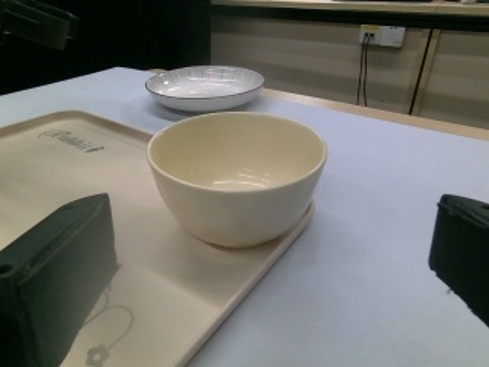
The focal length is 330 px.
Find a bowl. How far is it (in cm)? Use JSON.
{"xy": [237, 161], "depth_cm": 29.5}
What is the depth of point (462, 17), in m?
1.15
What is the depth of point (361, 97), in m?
1.48
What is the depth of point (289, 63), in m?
1.60
